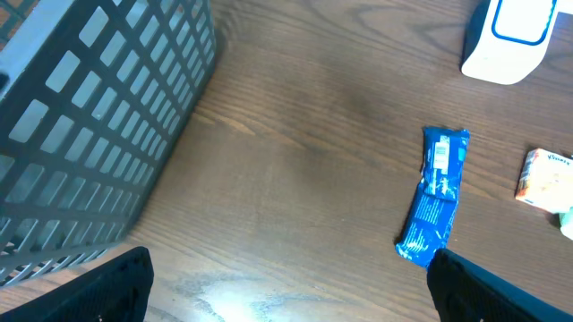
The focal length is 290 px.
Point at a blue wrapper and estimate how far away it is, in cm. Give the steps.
Position in the image: (436, 199)
Edge pixels: (417, 264), (450, 130)
Size in pixels = √((450 − 417)² + (264 − 130)²) = 138 px
Actual size ≈ 18.8 cm
Distance = focal length × actual size / size in pixels = 290 × 18.8 / 138 = 39.5 cm
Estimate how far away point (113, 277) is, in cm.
7.9
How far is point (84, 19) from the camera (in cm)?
17.6
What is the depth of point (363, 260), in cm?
37.7
